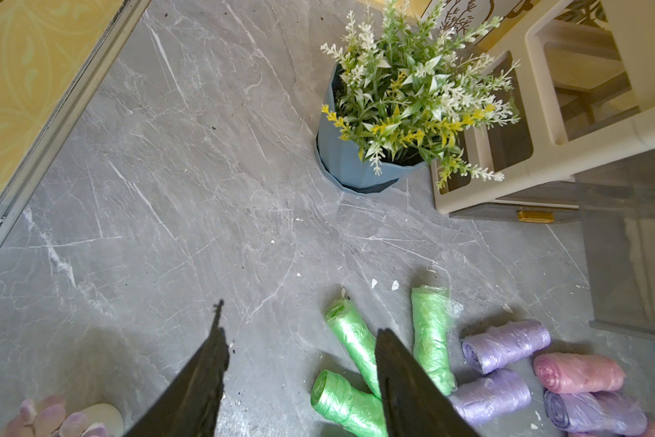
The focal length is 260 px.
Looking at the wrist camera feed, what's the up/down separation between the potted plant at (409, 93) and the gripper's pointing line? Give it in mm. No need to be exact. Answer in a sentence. From the hand camera's perspective, the potted plant at (409, 93) is offset from the gripper centerline by 60 mm up.
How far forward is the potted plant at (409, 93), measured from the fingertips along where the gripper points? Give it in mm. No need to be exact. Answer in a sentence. The gripper's remaining advance to be level with the potted plant at (409, 93) is 170 mm.
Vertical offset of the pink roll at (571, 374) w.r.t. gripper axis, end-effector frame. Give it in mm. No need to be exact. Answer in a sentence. In the gripper's frame, the pink roll at (571, 374) sits relative to its pointing line, up or down, at 235 mm down.
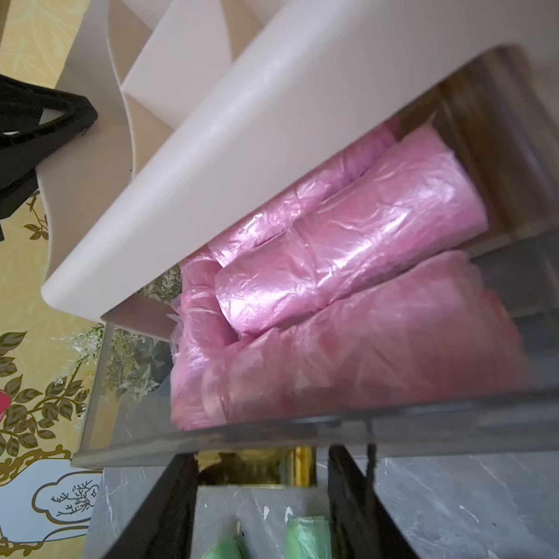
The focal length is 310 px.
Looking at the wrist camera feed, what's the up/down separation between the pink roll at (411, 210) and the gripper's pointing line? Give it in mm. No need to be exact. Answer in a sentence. From the hand camera's perspective, the pink roll at (411, 210) is offset from the gripper centerline by 64 mm up.
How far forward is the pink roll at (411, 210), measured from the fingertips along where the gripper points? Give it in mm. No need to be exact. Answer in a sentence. The gripper's remaining advance to be level with the pink roll at (411, 210) is 28 mm.
